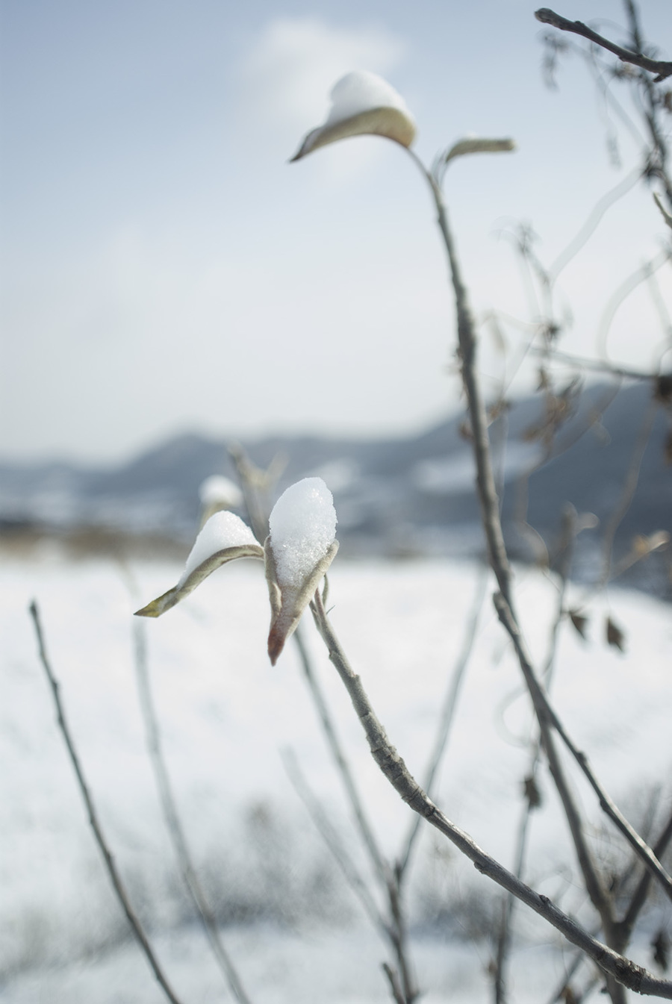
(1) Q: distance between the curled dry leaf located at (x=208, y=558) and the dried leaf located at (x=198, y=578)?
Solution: 0.6 centimetres.
